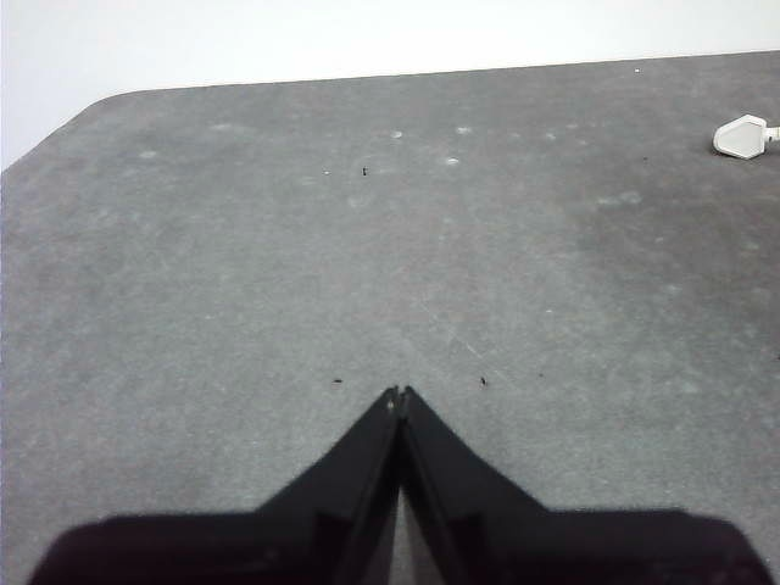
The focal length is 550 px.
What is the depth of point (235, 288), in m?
0.342
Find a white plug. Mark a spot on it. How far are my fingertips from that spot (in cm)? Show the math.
Where the fingertips would meet: at (398, 404), depth: about 13.3 cm
White plug: at (744, 137), depth: about 43.8 cm
Forward = object depth - fingertip depth = 43.8 - 13.3 = 30.5 cm
Right of the fingertips: about 27.2 cm
Down from the fingertips: about -15.0 cm
Straight-line distance = sqrt(forward^2 + right^2 + down^2) = sqrt(30.5^2 + 27.2^2 + (-15.0)^2) = 43.5 cm
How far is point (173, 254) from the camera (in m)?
0.380
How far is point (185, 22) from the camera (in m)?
0.669
